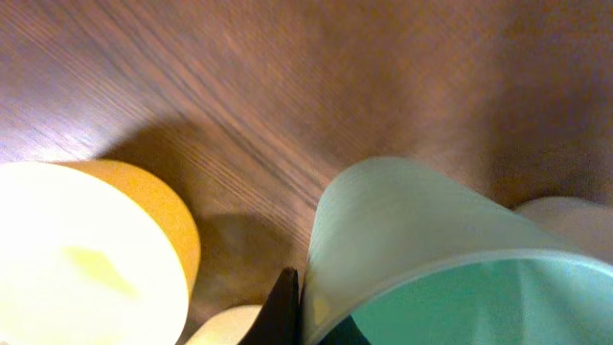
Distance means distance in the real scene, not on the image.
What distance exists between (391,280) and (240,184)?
12.7cm

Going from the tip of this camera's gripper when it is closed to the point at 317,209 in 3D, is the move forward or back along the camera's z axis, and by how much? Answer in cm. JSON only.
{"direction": "forward", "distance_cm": 7.4}

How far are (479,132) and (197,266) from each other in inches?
6.66

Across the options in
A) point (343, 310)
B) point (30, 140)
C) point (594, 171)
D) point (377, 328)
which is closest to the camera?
point (343, 310)

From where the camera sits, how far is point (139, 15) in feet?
0.503

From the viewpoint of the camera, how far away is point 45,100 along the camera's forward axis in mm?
171

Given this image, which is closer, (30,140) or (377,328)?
(377,328)

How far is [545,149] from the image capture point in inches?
6.09

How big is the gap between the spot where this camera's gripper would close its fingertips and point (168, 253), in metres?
0.077

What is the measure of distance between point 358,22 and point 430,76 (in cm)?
4.3

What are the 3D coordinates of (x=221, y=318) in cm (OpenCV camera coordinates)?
(-5.1, 8.7, 18.5)

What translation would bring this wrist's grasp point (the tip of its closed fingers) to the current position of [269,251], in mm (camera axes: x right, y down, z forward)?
(-22, 13, 92)

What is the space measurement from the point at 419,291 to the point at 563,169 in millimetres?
102

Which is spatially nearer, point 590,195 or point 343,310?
point 343,310

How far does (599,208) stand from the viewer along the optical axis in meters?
0.136

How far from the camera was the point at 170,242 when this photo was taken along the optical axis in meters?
0.142

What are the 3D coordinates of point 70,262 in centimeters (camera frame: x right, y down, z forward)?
(-15.0, 5.6, 19.5)

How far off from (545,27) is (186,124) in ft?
0.589

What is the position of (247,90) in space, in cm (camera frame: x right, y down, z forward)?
(-3.1, -4.2, 16.0)

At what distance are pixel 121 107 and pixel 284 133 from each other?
0.299 feet

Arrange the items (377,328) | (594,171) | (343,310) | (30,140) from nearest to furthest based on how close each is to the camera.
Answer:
(343,310) → (377,328) → (594,171) → (30,140)

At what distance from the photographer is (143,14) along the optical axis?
0.502 ft

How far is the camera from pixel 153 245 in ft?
0.465

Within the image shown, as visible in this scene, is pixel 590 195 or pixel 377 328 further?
pixel 590 195

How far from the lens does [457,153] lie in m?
0.159

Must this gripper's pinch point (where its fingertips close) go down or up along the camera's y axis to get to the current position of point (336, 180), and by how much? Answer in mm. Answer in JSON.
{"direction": "up", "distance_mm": 30}

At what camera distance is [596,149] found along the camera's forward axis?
152 mm
